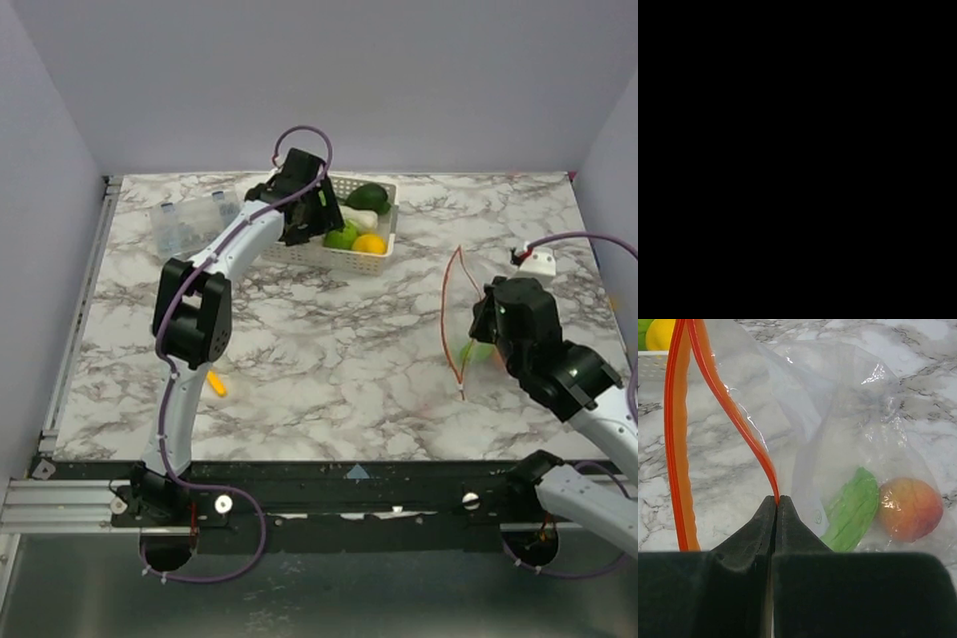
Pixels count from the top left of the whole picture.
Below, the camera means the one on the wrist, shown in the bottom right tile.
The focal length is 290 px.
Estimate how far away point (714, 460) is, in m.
0.382
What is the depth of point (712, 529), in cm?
36.3
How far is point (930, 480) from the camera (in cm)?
33.4
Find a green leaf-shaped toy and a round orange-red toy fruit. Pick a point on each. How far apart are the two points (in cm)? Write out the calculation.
Green leaf-shaped toy: pixel (852, 511), depth: about 31.9 cm
Round orange-red toy fruit: pixel (908, 508), depth: about 31.7 cm
Gap in the image plane: about 6.2 cm
Depth gap = 31.9 - 31.7 = 0.2 cm
Total distance = sqrt(gap in the image plane^2 + depth gap^2) = sqrt(6.2^2 + 0.2^2) = 6.2 cm
